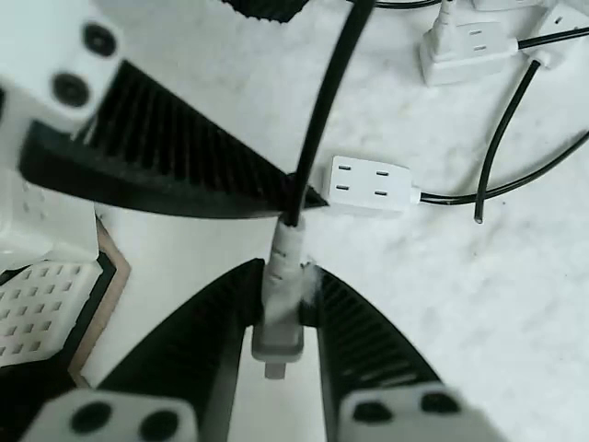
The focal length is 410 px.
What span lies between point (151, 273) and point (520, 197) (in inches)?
8.55

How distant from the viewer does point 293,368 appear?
219mm

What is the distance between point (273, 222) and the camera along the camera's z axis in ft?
0.785

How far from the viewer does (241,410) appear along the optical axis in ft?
0.698

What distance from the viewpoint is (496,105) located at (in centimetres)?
26.2

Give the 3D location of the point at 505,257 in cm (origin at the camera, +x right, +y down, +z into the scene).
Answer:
(11.6, 2.1, 23.7)

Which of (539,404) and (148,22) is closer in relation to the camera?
(539,404)

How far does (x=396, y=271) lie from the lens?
234mm

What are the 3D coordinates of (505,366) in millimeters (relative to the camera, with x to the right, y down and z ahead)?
(108, 78, 222)

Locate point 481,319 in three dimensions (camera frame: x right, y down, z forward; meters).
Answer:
(0.098, 0.054, 0.228)

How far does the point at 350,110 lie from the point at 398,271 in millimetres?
103

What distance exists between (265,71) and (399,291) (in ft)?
0.520

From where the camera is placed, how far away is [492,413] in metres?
0.216

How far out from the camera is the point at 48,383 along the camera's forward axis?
20.5cm

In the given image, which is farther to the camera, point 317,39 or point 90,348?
point 317,39

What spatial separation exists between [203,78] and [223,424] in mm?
220

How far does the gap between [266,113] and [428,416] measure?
0.700 ft

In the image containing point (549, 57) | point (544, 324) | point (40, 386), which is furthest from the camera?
point (549, 57)

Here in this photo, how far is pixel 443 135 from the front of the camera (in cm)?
25.6

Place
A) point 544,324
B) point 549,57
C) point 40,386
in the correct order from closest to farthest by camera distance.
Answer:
point 40,386 → point 544,324 → point 549,57

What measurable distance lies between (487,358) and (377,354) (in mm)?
158

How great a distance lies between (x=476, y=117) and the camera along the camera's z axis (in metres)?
0.259

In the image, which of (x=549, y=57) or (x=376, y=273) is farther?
(x=549, y=57)
